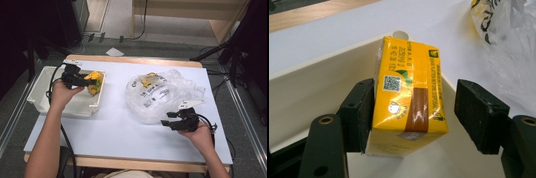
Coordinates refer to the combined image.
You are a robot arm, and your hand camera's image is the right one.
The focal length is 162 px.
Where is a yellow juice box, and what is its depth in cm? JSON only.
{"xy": [409, 92], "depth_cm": 9.1}
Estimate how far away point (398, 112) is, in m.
0.086
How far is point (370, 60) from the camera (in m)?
0.158
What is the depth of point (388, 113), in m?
0.083
